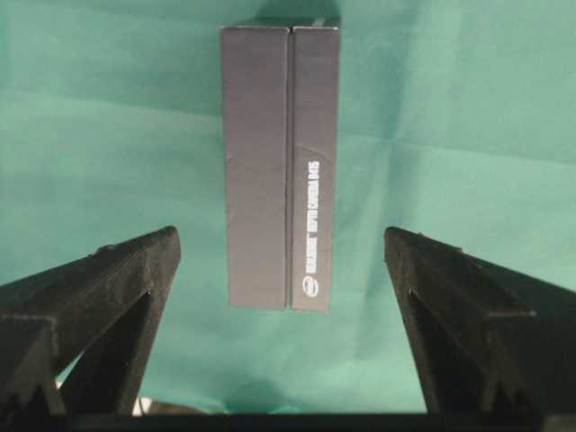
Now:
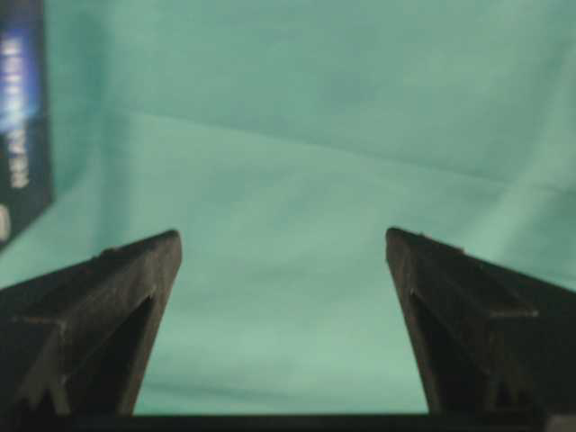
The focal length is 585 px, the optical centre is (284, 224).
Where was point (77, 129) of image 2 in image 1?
[363, 166]
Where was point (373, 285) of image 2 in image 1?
out of view
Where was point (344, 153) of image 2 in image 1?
out of view
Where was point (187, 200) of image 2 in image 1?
[469, 231]
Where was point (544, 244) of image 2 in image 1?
out of view
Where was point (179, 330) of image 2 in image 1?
hidden
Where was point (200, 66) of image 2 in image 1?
[498, 96]
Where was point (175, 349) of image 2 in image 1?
hidden
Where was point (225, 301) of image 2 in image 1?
hidden
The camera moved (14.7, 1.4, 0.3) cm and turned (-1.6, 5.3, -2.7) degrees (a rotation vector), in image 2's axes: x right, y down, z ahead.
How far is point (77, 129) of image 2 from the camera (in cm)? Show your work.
In image 1: (363, 166)
Lens distortion: small
Without the rotation = (363, 166) rotated by (1.6, -5.3, 2.7) degrees = (312, 153)
Shift in x = 312 - 77 = 235 px
Pixels from centre = 312 - 284 = 28 px
Depth = (focal length * move right - pixels from centre * move ahead) / shift = (585 * 14.7 - 28 * 0.3) / 235 = (8599.5 - 8.4) / 235 = 8591.1 / 235 = 36.6 cm
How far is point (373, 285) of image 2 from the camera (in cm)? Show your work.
In image 1: out of view, so can't triangulate
Depth ≈ 40.1 cm
